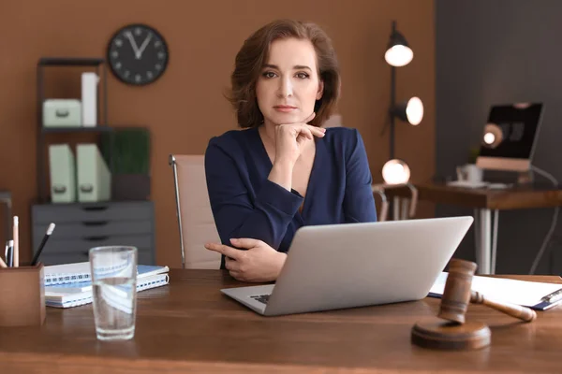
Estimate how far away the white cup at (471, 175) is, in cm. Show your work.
Edge pixels: (457, 173), (483, 173)
Real span ≈ 12.2 cm
Span in pixels = 483 − 457 = 26 px
Focal length ≈ 1250 px
Distance = focal length × real span / span in pixels = 1250 × 12.2 / 26 = 586.5 cm
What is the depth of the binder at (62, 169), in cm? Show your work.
Edge pixels: (60, 144), (63, 203)
Real span ≈ 27.7 cm
Span in pixels = √((63 − 60)² + (203 − 144)²) = 59 px
Distance = focal length × real span / span in pixels = 1250 × 27.7 / 59 = 586.9 cm
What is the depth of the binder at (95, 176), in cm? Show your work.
Edge pixels: (93, 143), (94, 202)
Real span ≈ 27.6 cm
Span in pixels = √((94 − 93)² + (202 − 143)²) = 59 px
Distance = focal length × real span / span in pixels = 1250 × 27.6 / 59 = 584.7 cm
